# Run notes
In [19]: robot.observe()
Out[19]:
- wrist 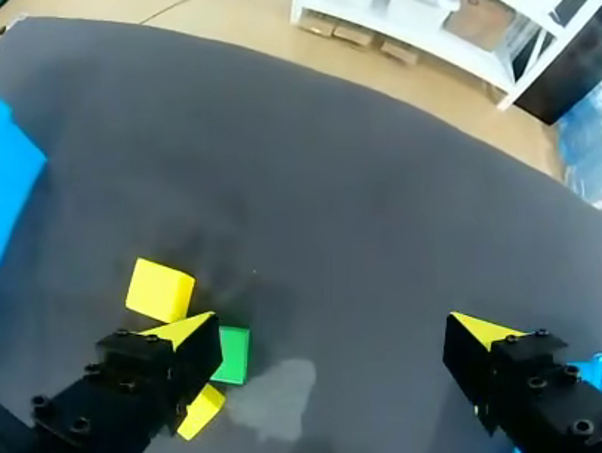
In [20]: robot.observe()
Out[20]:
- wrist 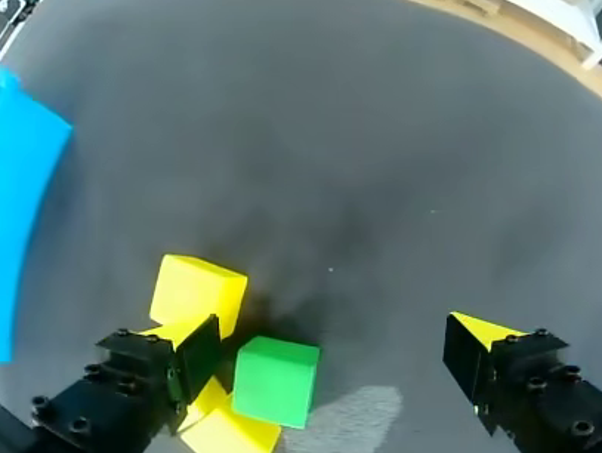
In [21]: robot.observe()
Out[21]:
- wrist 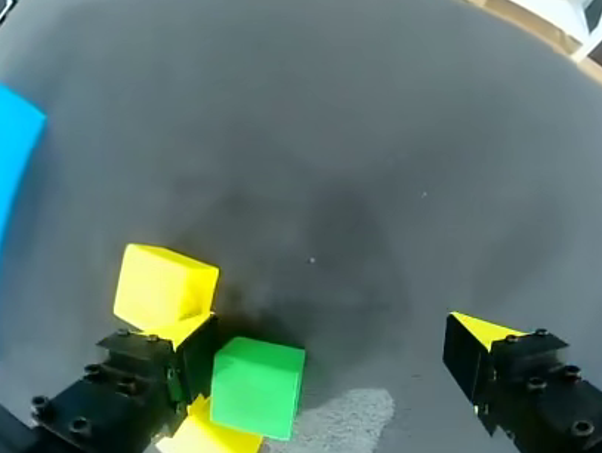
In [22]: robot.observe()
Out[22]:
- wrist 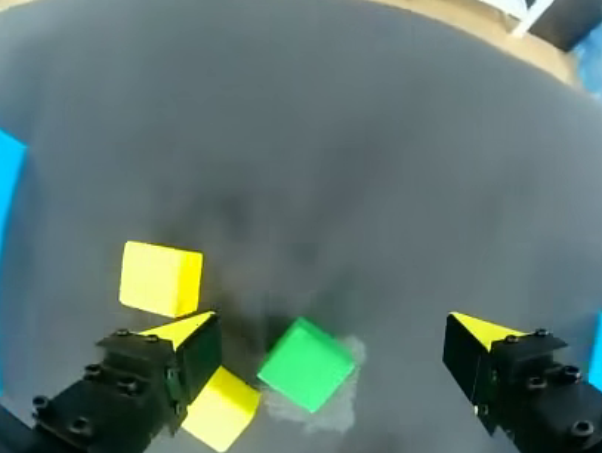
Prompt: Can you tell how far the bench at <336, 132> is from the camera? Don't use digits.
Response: sixteen centimetres

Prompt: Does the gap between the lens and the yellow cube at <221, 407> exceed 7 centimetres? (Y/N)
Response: Y

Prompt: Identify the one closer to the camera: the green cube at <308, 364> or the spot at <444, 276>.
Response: the green cube at <308, 364>

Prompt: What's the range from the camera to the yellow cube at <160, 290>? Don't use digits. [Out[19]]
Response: sixteen centimetres

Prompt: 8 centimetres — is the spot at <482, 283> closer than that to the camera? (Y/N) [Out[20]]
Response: N

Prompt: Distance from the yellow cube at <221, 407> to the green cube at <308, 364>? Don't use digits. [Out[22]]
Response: four centimetres

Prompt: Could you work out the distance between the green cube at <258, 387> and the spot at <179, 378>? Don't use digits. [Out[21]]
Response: three centimetres

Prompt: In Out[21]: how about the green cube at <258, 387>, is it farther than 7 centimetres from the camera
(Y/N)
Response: Y

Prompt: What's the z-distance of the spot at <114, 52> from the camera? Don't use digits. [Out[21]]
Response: sixteen centimetres

